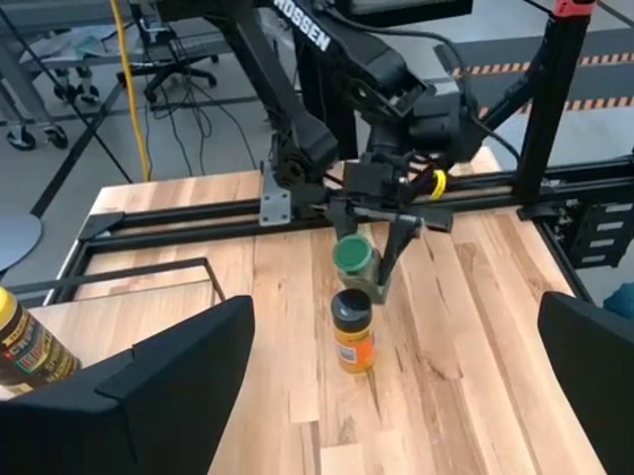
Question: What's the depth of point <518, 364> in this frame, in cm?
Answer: 50.2 cm, roughly.

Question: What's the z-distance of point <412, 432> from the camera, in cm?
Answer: Looks like 46.5 cm.

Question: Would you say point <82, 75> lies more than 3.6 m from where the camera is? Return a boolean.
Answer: false

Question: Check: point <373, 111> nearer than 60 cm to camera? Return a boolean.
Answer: true

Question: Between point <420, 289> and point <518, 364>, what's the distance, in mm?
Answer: Estimated: 164 mm.

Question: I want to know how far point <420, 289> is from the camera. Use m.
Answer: About 0.604 m from the camera.

